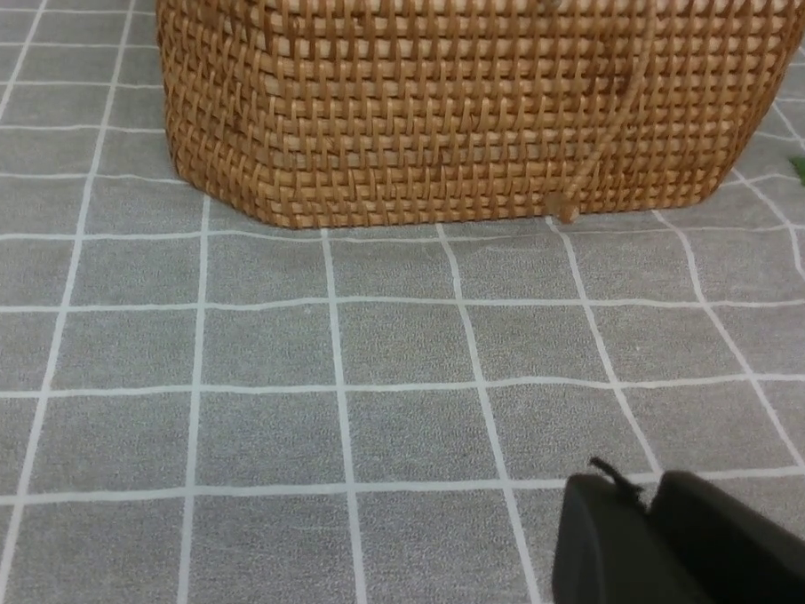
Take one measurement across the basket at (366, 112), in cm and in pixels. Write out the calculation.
Actual span ≈ 24.6 cm
Edge pixels: (165, 114), (764, 114)
Apparent span = 764 - 165 = 599 px
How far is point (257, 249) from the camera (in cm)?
31.5
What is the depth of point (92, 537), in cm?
22.8
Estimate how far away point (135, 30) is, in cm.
44.4
